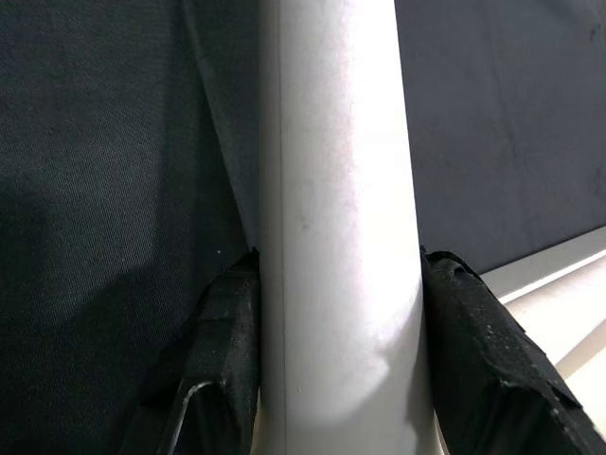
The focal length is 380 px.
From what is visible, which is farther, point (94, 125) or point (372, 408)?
point (94, 125)

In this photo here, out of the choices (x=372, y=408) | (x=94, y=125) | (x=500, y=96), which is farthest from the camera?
(x=500, y=96)

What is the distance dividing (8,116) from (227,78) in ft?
0.209

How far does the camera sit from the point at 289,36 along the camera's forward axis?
8.7 centimetres

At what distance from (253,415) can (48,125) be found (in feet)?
0.298

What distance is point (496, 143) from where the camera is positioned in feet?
0.707

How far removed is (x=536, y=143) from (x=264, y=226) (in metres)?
0.224

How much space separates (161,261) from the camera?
0.115 m

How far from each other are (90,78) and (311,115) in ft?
0.233

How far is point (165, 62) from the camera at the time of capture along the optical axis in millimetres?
120

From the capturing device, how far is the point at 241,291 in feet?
0.249

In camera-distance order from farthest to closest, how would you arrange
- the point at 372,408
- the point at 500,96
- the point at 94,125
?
the point at 500,96, the point at 94,125, the point at 372,408

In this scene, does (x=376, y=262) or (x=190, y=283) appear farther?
(x=190, y=283)

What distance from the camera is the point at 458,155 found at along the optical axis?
0.642ft

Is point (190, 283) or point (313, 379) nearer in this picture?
point (313, 379)

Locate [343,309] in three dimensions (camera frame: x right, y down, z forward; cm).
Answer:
(0.7, 1.6, 7.3)

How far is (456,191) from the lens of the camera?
192 mm

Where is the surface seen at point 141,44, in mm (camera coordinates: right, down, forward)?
(-51, -55, 117)

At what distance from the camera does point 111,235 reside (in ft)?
0.354

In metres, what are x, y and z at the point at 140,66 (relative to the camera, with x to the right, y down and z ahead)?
(-0.050, -0.048, 0.116)

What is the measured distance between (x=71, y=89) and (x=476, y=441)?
0.126 m

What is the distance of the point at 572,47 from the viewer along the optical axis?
280 mm

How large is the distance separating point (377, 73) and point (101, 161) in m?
0.079
